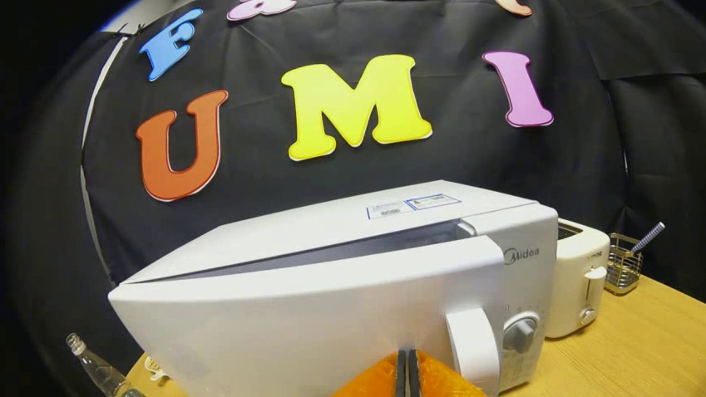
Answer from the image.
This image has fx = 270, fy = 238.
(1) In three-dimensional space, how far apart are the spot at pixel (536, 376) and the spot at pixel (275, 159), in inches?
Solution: Looks like 25.7in.
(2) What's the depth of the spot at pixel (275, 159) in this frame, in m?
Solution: Looks like 0.590m.
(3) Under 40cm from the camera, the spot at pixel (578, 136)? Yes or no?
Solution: no
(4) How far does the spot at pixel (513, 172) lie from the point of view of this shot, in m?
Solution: The camera is 0.575m from the spot at pixel (513, 172).
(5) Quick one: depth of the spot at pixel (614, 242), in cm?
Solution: Estimated at 30.6cm.
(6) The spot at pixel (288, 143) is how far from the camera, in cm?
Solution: Estimated at 59.2cm.
